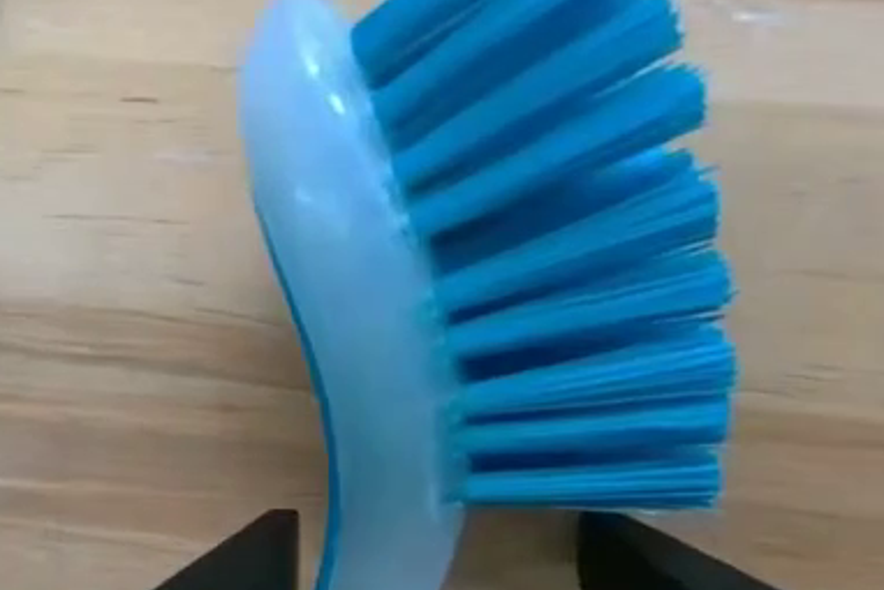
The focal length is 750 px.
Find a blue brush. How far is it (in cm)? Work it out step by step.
Location: (487, 214)
Edges: (323, 406), (728, 395)
Size in the image = √((728 - 323)² + (406 - 395)²) = 405 px
Actual size ≈ 4.6 cm
Depth = focal length · actual size / size in the image = 750 · 4.6 / 405 = 8.5 cm
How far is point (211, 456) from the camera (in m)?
0.112
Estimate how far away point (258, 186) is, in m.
0.087
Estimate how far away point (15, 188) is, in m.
0.106
